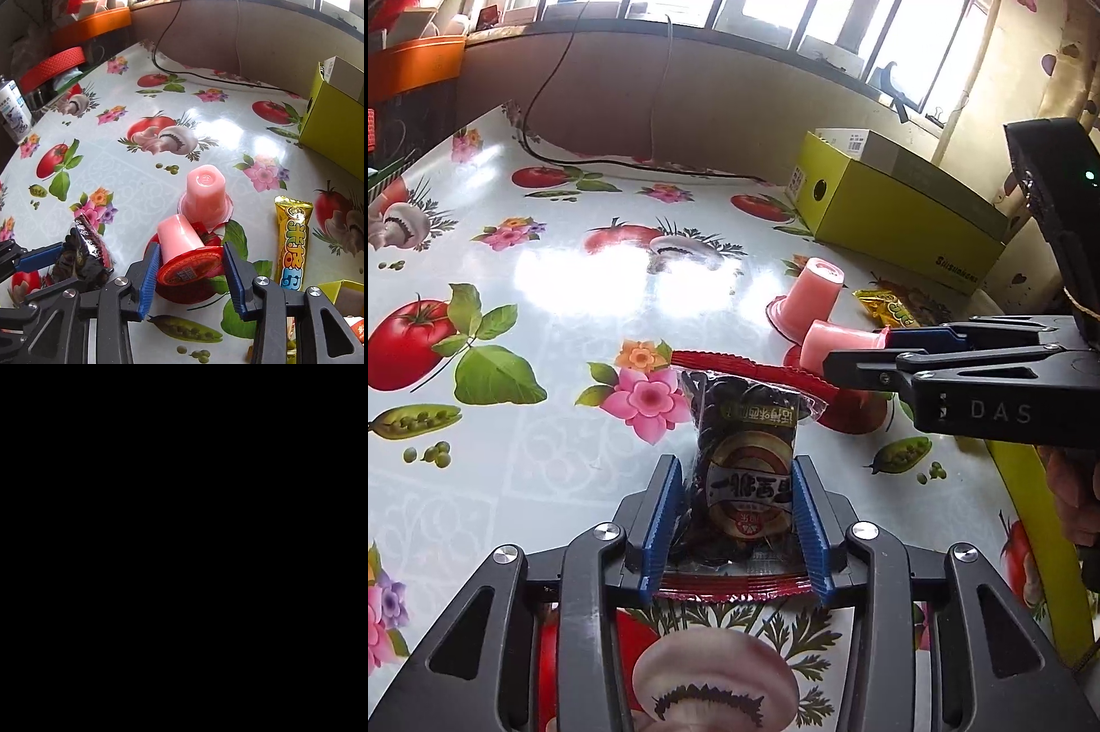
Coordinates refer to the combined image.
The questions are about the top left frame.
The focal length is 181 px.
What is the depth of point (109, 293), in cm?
6.7
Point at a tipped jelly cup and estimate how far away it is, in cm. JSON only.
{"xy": [183, 250], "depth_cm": 10.6}
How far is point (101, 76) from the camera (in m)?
0.283
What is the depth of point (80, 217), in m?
0.127
